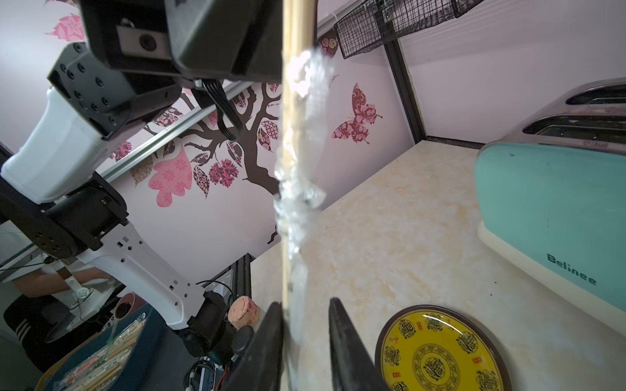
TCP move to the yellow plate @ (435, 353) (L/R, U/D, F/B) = 7.0 inches right, then 9.2 inches down, then 4.4 inches forward.
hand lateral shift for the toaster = 9.8 inches right.
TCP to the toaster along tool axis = 5.7 inches.
